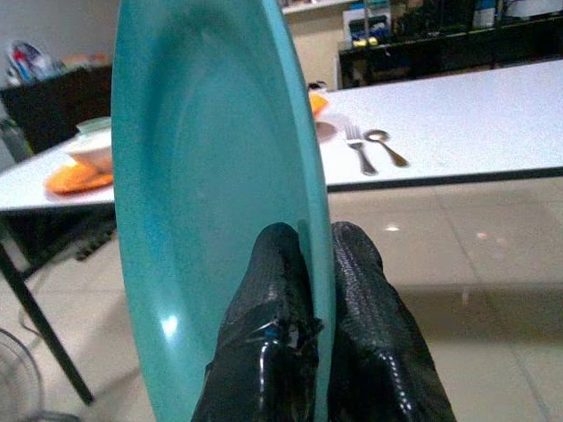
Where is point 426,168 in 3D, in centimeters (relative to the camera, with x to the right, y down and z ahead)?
(19.2, -5.6, 47.6)

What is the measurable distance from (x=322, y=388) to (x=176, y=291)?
0.152 meters

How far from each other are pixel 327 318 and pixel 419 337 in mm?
16

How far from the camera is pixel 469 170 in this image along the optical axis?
446mm

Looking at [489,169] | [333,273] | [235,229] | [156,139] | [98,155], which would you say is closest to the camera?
[333,273]

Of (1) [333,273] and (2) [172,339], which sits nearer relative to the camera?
(1) [333,273]

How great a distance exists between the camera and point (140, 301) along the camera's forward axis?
8.03 inches

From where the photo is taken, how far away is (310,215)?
0.207ft

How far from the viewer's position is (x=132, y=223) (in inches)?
8.05

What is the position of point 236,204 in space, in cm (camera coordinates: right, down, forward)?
(-1.7, -0.2, 13.5)

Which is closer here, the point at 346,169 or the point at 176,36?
the point at 176,36

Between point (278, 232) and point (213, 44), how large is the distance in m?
0.078

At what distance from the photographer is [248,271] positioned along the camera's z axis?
0.245 ft

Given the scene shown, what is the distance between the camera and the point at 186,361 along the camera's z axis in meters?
0.185

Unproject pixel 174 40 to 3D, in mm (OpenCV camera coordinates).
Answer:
(-44, -69, 144)

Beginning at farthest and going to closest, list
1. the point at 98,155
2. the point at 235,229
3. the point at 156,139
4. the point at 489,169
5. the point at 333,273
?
the point at 98,155 > the point at 489,169 > the point at 156,139 > the point at 235,229 > the point at 333,273

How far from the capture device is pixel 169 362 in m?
0.189

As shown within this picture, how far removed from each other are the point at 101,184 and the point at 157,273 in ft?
1.677

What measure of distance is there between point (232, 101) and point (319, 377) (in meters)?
0.094

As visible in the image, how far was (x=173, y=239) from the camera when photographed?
7.90 inches

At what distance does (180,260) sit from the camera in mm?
197

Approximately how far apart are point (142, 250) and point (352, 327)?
172mm

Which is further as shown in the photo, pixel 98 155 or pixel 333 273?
pixel 98 155
